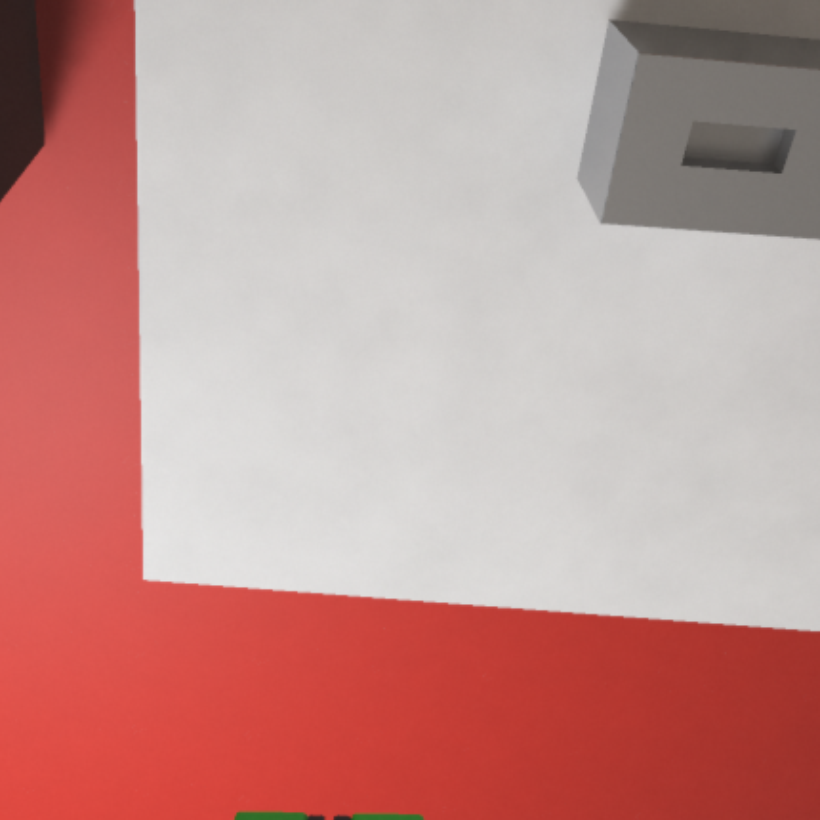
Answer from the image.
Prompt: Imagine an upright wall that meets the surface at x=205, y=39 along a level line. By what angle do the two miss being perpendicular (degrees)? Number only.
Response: 0

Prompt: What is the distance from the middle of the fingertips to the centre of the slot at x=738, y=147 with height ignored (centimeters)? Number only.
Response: 16.6

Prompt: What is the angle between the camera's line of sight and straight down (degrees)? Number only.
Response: 34

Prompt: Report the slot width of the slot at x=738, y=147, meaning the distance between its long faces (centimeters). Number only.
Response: 1.9

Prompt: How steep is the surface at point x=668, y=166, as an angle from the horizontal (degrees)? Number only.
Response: 0

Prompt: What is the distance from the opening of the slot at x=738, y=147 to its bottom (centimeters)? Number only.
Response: 1.1

